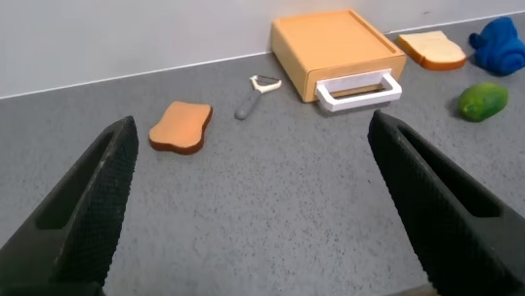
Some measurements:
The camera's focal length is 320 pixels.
Compute the real length of the white handle located at (381, 76).
Options: 30.6 cm | 21.5 cm | 15.1 cm
Answer:
15.1 cm
I'd like the distance from the camera to the white handle located at (381, 76).
Options: 116.8 cm | 59.4 cm
Answer:
59.4 cm
Camera-to-peeler located at (269, 84) range?
Options: 206.9 cm | 366.5 cm | 116.8 cm | 66.0 cm
Answer:
66.0 cm
